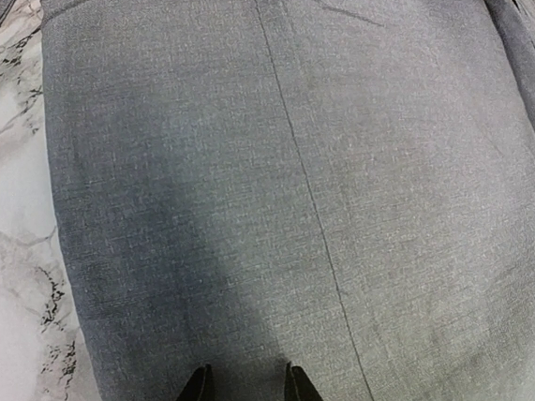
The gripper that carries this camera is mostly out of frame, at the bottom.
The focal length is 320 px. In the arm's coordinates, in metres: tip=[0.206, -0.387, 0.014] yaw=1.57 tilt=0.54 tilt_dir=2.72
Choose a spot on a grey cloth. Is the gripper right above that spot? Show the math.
Grey cloth: at (295, 169)
Where the gripper would land: (246, 375)
Offset right in the picture ≈ 0.019 m
Offset up in the picture ≈ 0.070 m
Picture right, in the arm's axes = (cos(yaw), sin(yaw)) = (cos(1.57), sin(1.57)) = (0.001, 1.000)
Picture up, in the arm's axes = (-sin(yaw), cos(yaw)) = (-1.000, 0.001)
Move = offset right · picture right + offset up · picture up = 0.019 · (0.001, 1.000) + 0.070 · (-1.000, 0.001) = (-0.070, 0.019) m
Target = tip + move = (0.206, -0.387) + (-0.070, 0.019) = (0.136, -0.368) m
Distance to move = √((-0.070)² + 0.019²) = 0.073 m
Lined up (within 0.02 m)? 0.073 ≥ 0.02, so no
